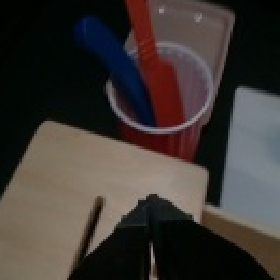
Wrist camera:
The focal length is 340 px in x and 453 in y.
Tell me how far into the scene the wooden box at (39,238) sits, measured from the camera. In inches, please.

Its depth is about 9 inches.

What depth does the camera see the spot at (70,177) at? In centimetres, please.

It's 27 centimetres away.

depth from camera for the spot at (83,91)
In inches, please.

It's about 21 inches away.

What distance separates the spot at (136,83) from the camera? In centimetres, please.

34 centimetres from the camera.

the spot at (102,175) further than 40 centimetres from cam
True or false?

False.

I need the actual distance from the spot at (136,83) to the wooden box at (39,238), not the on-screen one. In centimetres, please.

The distance is about 16 centimetres.

